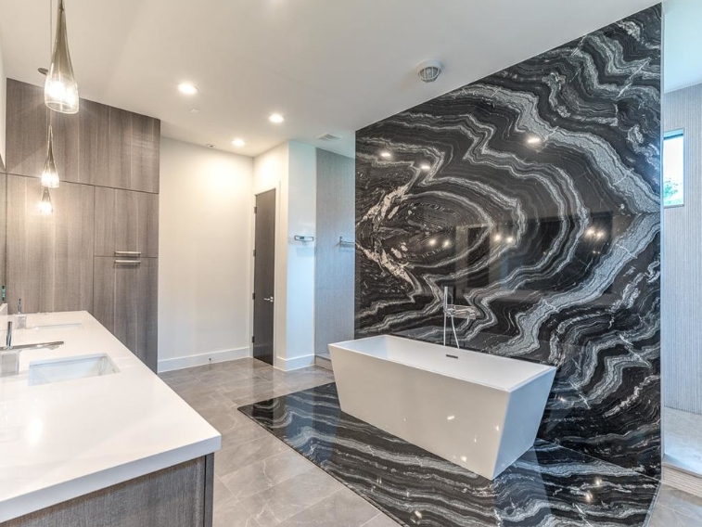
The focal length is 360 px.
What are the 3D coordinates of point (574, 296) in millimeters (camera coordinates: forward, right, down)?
(2596, 1613, 238)

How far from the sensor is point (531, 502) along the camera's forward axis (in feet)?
6.71

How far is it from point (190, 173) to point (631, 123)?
4562 mm

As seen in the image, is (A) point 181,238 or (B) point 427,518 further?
(A) point 181,238

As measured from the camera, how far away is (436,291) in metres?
3.52

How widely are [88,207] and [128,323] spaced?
1210 millimetres

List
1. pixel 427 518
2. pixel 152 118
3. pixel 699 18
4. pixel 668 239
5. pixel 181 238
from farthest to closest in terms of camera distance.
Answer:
pixel 181 238 > pixel 152 118 > pixel 668 239 > pixel 699 18 > pixel 427 518

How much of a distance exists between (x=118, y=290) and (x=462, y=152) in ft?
12.0

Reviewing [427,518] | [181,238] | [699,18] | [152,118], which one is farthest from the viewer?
[181,238]

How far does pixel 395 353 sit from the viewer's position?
370 centimetres

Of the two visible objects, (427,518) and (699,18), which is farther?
(699,18)

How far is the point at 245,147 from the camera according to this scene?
4816 millimetres

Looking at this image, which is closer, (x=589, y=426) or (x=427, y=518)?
(x=427, y=518)

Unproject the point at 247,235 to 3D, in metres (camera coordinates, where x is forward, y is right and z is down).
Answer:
(5.20, -1.50, -0.41)

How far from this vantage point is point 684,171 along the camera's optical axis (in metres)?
3.08

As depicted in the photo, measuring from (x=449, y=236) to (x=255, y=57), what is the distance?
223cm

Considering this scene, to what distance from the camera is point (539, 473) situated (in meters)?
2.31

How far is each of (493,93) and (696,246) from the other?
83.8 inches

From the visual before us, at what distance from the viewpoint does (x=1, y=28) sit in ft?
8.09

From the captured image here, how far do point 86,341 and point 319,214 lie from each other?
3324 millimetres

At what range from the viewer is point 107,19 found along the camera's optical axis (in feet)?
7.84

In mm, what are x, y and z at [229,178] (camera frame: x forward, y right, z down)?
(5043, -1704, -1190)

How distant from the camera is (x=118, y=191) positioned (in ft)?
12.1
